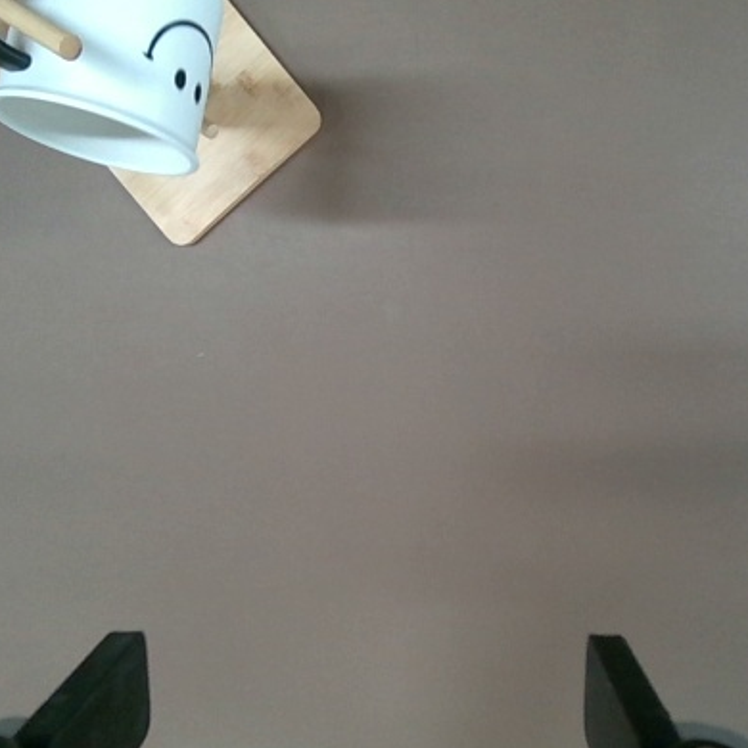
- gripper advance to level with the cup (m): 0.170
- fingers-to-cup vertical offset, gripper frame (m; positive means up): 0.172
- hand lateral shift for the cup (m; use signs: + is right): -0.116
